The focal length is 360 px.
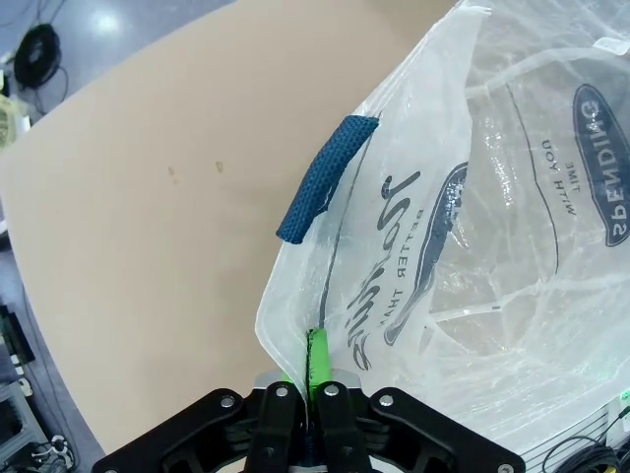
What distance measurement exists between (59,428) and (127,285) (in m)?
2.00

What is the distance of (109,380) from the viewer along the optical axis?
0.40 meters

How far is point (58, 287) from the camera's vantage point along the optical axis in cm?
39.0

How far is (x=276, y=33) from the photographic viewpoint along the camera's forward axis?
351mm

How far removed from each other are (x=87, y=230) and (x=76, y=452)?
2.07 m

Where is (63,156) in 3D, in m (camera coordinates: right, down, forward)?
(-0.310, -0.112, 0.371)

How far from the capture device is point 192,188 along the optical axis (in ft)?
1.22

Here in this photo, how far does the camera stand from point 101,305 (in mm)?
391

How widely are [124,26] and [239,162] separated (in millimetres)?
1445

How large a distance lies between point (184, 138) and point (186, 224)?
95 millimetres

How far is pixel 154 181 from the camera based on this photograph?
37.3 centimetres

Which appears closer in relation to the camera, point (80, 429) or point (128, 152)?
point (128, 152)

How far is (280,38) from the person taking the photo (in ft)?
1.15

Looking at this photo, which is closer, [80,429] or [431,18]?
[431,18]

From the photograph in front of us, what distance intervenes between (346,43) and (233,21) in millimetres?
132

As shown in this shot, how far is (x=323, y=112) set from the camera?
360 mm

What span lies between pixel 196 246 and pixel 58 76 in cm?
159.8

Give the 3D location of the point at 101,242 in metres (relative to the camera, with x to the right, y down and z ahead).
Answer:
(-0.248, -0.001, 0.382)

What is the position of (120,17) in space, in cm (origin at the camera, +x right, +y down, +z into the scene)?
(-84.7, -102.8, 123.1)

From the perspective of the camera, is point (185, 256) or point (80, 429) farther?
point (80, 429)

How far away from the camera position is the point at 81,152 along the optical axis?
370mm
